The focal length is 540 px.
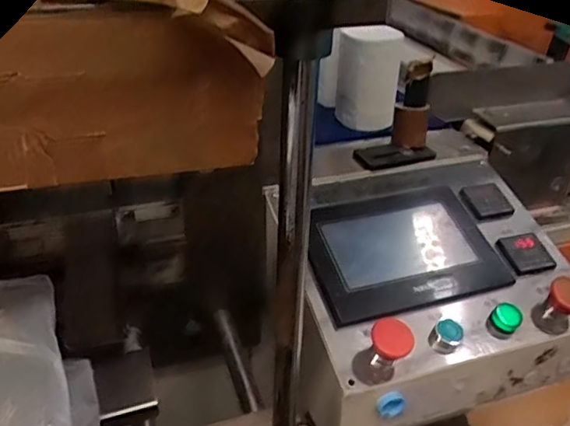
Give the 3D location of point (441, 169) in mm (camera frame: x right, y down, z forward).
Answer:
(198, -56, 682)

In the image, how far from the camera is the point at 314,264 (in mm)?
552

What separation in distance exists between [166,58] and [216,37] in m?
0.024

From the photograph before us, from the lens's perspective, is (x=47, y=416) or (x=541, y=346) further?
(x=541, y=346)

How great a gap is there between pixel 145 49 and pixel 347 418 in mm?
401

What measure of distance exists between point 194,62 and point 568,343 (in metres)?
0.504

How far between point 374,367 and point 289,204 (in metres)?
0.243

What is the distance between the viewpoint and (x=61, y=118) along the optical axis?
22.4 centimetres

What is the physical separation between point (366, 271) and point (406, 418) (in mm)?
151

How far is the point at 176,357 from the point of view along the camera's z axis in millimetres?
727

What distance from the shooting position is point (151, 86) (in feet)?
0.756

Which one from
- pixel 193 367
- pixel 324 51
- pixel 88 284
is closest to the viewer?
pixel 324 51

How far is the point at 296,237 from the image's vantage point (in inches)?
13.42

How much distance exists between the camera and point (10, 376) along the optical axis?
0.861 ft

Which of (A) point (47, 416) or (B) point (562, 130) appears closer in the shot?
(A) point (47, 416)

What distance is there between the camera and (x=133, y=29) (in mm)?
215

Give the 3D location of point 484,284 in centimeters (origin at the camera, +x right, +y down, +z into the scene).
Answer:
(21.3, 7.7, 57.4)

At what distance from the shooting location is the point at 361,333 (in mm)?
525

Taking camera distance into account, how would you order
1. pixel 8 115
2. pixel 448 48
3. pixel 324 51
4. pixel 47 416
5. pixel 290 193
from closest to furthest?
1. pixel 8 115
2. pixel 47 416
3. pixel 324 51
4. pixel 290 193
5. pixel 448 48

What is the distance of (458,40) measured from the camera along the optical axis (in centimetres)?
100.0

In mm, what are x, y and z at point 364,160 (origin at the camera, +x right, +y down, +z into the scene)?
(102, -67, 684)

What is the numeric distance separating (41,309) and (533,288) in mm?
492

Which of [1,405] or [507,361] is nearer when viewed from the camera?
[1,405]
